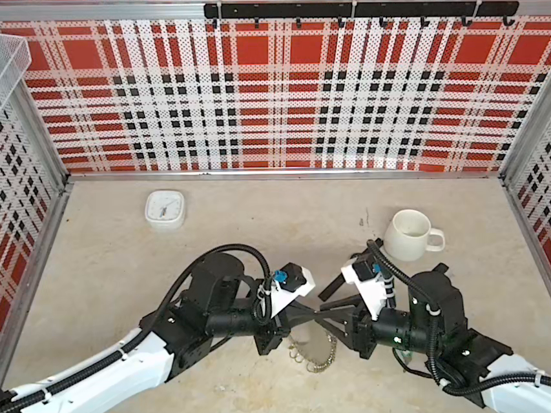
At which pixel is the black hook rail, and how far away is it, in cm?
(342, 11), 92.2 cm
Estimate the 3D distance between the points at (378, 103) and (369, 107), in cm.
2.6
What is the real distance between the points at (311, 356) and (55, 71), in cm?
82.5
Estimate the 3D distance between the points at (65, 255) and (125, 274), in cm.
16.2
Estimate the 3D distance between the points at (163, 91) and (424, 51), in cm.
59.1
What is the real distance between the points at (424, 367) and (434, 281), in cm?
34.0
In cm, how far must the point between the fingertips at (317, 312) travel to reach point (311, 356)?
16.8
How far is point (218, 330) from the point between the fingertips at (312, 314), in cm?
17.4
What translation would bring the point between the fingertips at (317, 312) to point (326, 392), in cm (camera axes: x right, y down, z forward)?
2.8, 16.8, 10.2
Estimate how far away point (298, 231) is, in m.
1.132
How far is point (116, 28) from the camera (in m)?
0.977
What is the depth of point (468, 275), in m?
1.056
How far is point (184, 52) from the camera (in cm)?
102.5
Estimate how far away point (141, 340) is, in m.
0.571
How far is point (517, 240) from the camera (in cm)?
111.0
